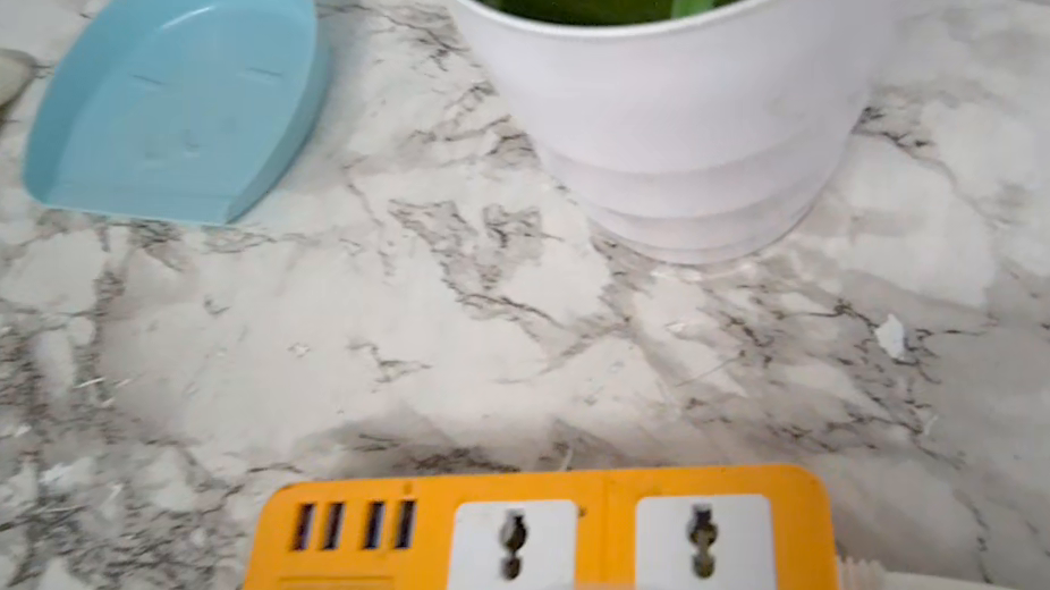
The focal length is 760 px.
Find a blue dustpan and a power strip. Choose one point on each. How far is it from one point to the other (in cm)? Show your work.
Blue dustpan: at (184, 95), depth ≈ 36.3 cm
Power strip: at (388, 569), depth ≈ 20.1 cm
Offset in the image plane ≈ 21.0 cm
Depth offset = 36.3 − 20.1 = 16.2 cm
Distance = √(offset in the image plane² + depth offset²) = √(21.0² + 16.2²) = 26.5 cm
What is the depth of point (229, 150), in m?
0.335
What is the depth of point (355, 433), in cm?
25.8
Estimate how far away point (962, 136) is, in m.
0.259
